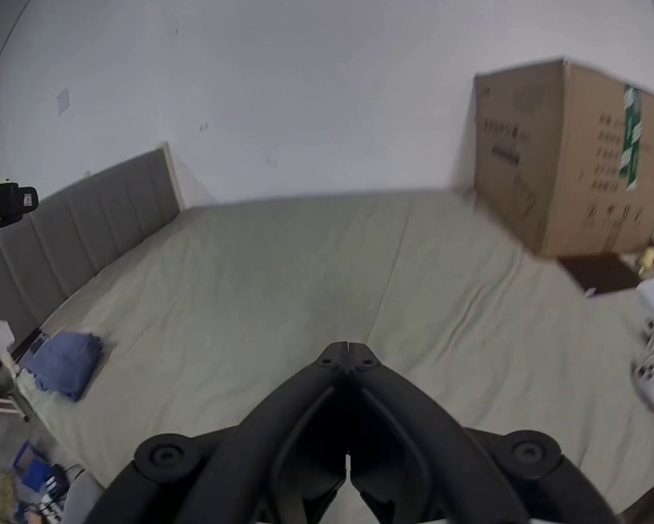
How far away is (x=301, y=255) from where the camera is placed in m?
0.720

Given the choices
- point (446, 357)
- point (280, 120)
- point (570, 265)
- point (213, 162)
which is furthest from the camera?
point (213, 162)

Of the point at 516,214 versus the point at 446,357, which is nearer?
the point at 446,357

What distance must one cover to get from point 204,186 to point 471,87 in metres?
1.372

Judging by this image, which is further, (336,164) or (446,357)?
(336,164)

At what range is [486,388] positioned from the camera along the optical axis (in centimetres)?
31.9

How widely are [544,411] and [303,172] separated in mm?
1174

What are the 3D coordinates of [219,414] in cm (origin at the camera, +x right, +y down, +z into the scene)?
(-16.6, 23.4, 34.3)

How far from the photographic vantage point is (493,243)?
0.637m

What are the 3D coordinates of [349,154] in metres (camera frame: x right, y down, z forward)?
(0.095, -0.465, 1.074)

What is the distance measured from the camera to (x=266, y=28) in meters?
0.806

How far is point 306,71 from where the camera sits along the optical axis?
35.46 inches

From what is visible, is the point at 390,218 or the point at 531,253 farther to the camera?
the point at 390,218

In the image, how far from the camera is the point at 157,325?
0.527 metres

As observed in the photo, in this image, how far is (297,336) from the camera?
0.471m

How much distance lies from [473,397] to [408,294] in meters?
0.253

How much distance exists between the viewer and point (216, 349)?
1.505 ft

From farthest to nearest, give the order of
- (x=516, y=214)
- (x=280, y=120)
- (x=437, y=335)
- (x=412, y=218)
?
(x=280, y=120), (x=412, y=218), (x=516, y=214), (x=437, y=335)

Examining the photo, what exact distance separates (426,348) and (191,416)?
395 millimetres

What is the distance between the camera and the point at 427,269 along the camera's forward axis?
0.589m

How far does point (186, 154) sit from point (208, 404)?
4.153 ft

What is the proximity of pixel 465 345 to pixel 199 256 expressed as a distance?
0.772 meters

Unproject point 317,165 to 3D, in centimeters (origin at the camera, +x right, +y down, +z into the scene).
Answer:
(-4.5, -42.9, 112.2)
